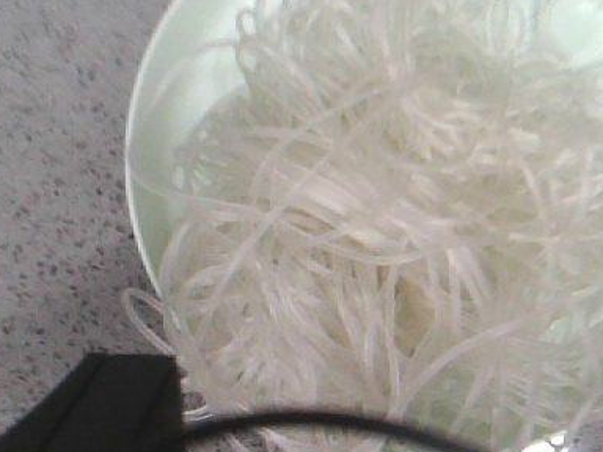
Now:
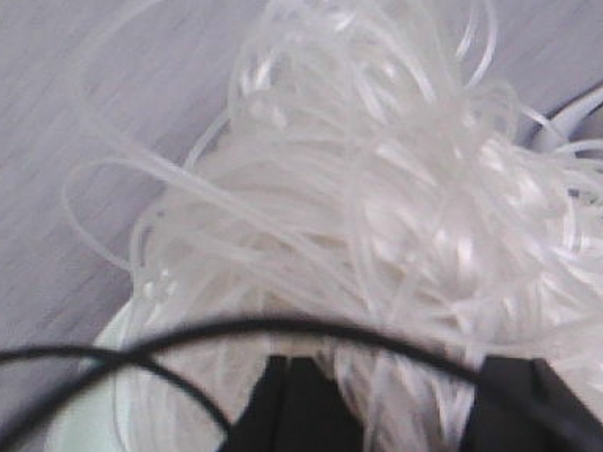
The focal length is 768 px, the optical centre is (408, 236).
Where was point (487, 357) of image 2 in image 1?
moved
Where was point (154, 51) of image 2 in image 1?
out of view
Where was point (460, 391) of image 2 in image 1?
moved
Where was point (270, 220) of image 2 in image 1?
moved
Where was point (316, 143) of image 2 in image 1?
moved
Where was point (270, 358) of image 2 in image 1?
on the gripper
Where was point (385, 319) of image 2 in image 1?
moved
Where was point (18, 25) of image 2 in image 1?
out of view
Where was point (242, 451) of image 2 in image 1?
on the gripper
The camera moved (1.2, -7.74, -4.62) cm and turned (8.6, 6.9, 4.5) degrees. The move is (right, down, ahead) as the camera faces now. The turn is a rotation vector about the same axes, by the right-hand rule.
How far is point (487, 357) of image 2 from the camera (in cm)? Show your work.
Same point in image 1: it moved, so can't triangulate
Depth ≈ 11.3 cm
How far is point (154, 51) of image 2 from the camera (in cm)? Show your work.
Same point in image 1: out of view, so can't triangulate
Depth ≈ 34.1 cm
